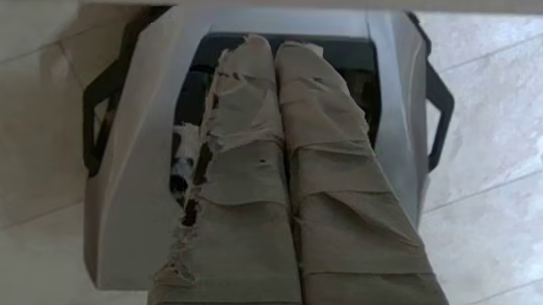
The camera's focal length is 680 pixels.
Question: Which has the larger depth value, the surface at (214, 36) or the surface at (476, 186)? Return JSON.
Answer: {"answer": "surface at (476, 186)"}

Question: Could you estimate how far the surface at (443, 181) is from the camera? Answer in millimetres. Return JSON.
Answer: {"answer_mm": 1473}

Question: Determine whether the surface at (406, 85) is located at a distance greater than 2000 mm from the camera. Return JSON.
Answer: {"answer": false}

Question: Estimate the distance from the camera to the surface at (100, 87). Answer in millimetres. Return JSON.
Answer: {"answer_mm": 979}

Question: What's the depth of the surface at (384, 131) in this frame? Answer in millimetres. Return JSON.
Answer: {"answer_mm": 1045}

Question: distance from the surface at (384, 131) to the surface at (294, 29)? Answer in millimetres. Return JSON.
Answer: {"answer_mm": 226}

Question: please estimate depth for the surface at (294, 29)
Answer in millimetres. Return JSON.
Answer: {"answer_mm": 932}

